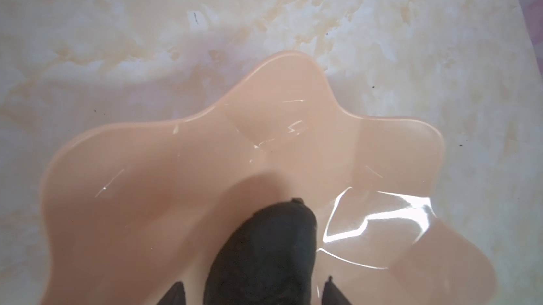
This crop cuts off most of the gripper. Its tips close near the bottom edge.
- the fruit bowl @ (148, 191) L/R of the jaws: left
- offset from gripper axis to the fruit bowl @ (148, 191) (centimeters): 4.8 to the left, then 3.3 up
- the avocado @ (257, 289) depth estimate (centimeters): 10.1
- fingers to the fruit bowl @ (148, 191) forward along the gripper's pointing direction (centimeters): 2.7
